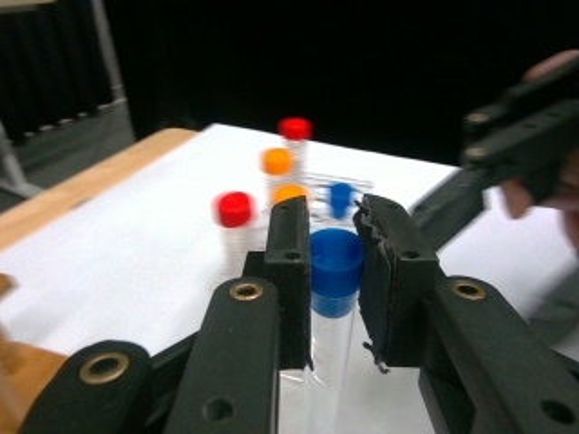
In this image, the depth of point (91, 187) is roughly 51.3 cm.
The 3D distance between point (91, 187) and point (561, 123) comes to 51.3 cm.
Point (122, 250) has a depth from the camera of 37.6 cm.
Along the camera's viewing axis, point (561, 123) is 15.6 cm out.
